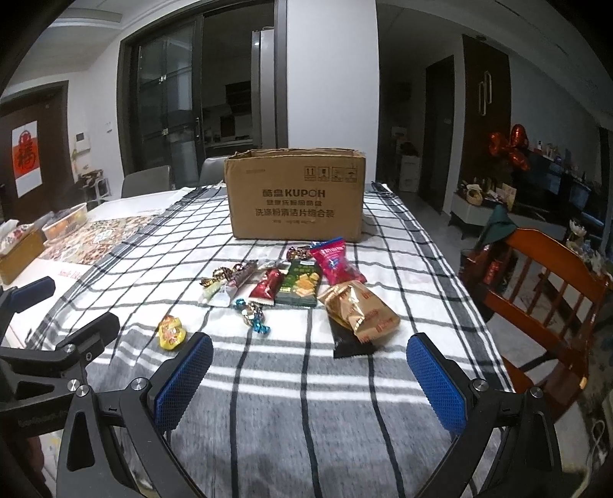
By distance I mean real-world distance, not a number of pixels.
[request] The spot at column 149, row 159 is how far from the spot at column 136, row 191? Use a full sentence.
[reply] The straight-line distance between the spot at column 136, row 191 and the spot at column 149, row 159 is 107.5 cm.
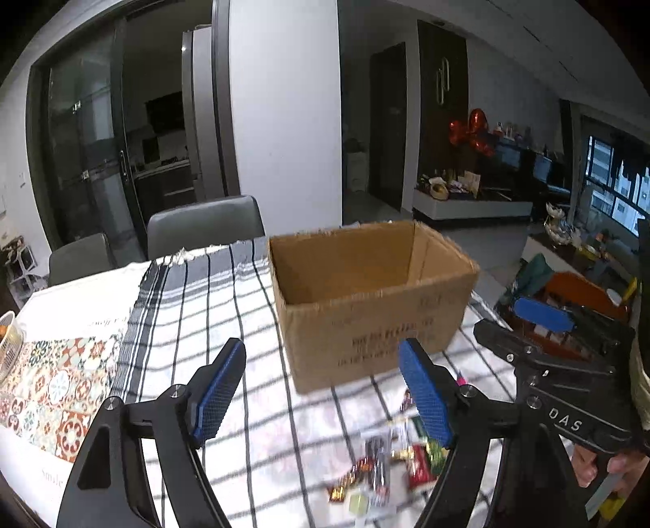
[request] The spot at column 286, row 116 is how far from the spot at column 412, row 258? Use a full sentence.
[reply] The straight-line distance between the spot at column 412, row 258 and the spot at column 286, row 116 is 115.0 cm.
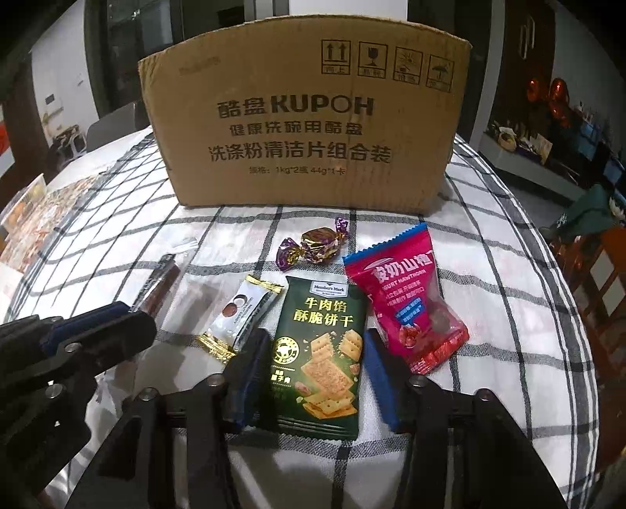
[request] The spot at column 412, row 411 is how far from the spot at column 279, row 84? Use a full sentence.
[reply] The straight-line distance between the spot at column 279, row 84 and the spot at column 412, row 411 is 17.7 cm.
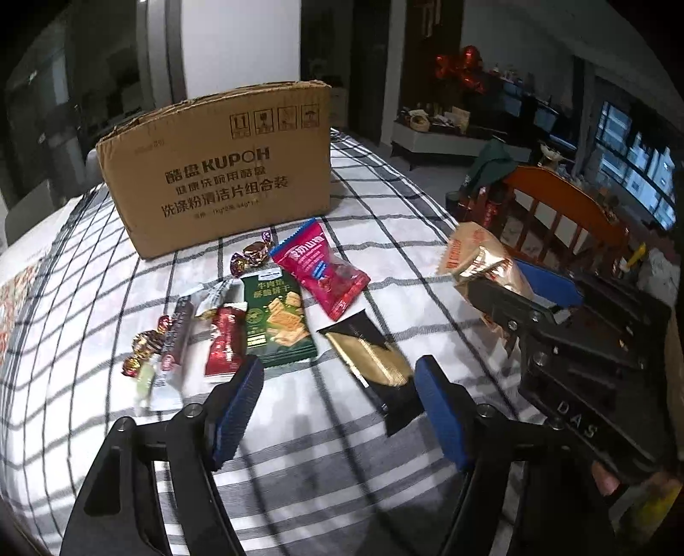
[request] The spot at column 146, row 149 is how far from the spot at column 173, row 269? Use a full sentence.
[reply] The straight-line distance between the spot at column 173, row 269 and the spot at column 146, row 149 is 12.9 cm.
